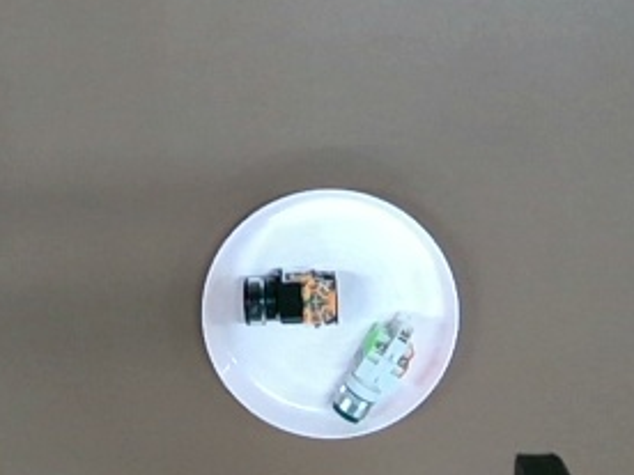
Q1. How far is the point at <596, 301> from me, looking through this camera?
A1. 658mm

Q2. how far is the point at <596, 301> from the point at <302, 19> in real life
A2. 297mm

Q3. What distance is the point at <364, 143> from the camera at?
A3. 638mm

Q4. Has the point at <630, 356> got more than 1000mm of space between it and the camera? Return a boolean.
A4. false

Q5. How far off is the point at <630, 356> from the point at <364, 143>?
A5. 253mm

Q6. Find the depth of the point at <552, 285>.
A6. 656mm

